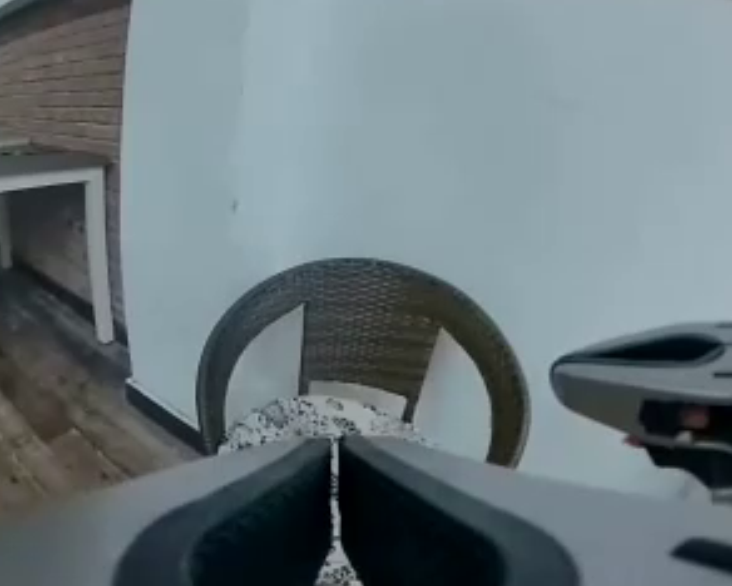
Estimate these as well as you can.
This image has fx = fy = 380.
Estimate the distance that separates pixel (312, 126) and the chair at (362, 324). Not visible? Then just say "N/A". roughly 45.3 centimetres
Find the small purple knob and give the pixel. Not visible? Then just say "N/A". N/A
